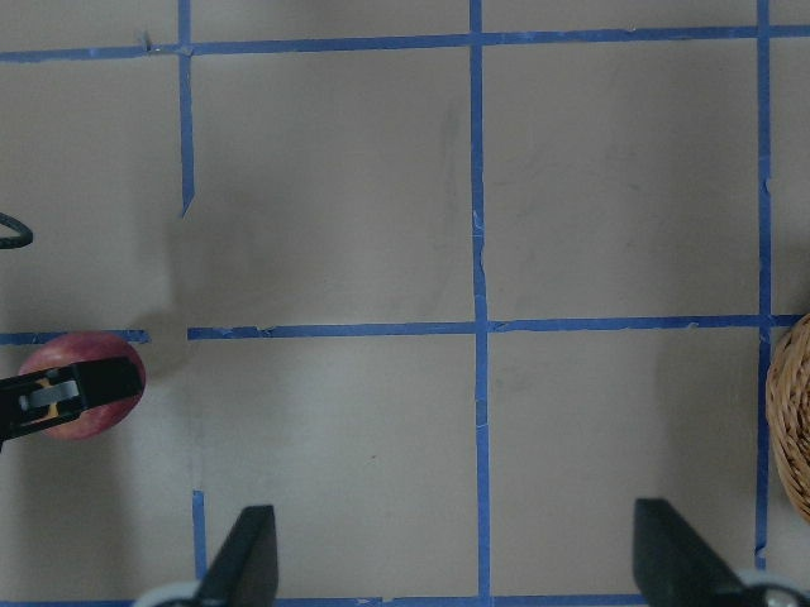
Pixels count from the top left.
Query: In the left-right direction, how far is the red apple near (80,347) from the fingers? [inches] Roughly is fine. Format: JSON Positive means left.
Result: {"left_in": 10}
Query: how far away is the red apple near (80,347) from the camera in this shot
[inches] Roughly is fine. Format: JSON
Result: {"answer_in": 17}
